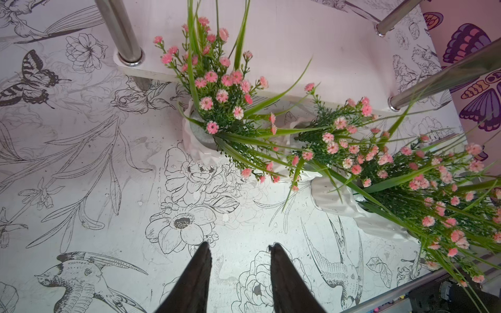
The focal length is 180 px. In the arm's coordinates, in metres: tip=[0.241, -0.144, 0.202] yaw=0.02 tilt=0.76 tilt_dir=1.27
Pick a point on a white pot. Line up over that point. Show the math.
White pot: at (201, 146)
Going straight down, the gripper lands at: (207, 219)
Offset right in the image ≈ -0.020 m
Offset up in the image ≈ 0.084 m
Image right, in the arm's axes = (cos(yaw), sin(yaw)) = (cos(0.02), sin(0.02)) = (1.000, 0.020)
Image up, in the arm's axes = (-sin(yaw), cos(yaw)) = (-0.020, 1.000)
Move = offset right × image right + offset up × image up = -0.020 × (1.000, 0.020) + 0.084 × (-0.020, 1.000) = (-0.022, 0.084) m
New position = tip + move = (0.241, -0.144) + (-0.022, 0.084) = (0.219, -0.060) m
Distance to move = √((-0.022)² + 0.084²) = 0.087 m
Lined up to begin with (within 0.02 m)? 0.087 ≥ 0.02, so no
